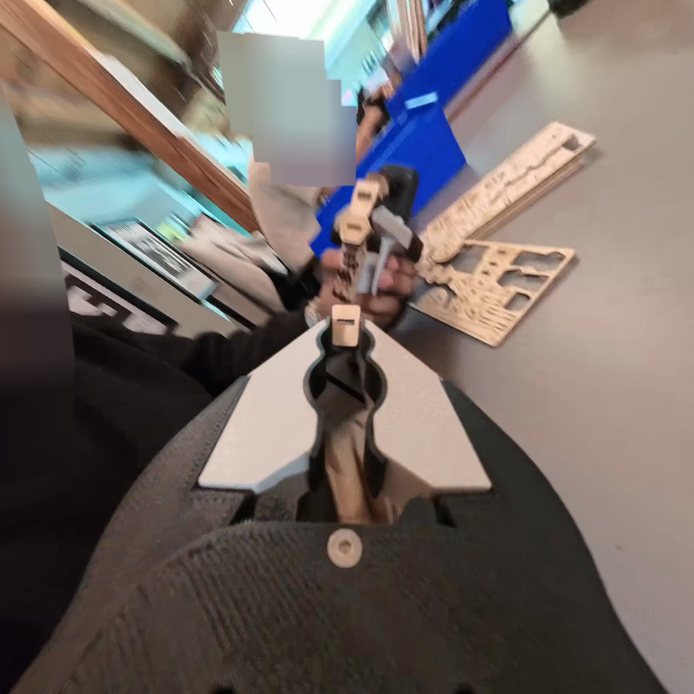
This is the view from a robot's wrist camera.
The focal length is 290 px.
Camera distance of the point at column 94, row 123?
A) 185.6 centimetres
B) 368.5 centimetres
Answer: B) 368.5 centimetres
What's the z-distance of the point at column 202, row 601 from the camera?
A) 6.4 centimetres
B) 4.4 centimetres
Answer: B) 4.4 centimetres
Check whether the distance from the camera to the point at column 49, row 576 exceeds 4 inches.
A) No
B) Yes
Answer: B) Yes
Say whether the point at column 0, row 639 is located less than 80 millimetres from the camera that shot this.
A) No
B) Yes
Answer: A) No
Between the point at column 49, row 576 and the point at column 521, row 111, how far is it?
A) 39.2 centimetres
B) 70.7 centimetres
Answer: B) 70.7 centimetres
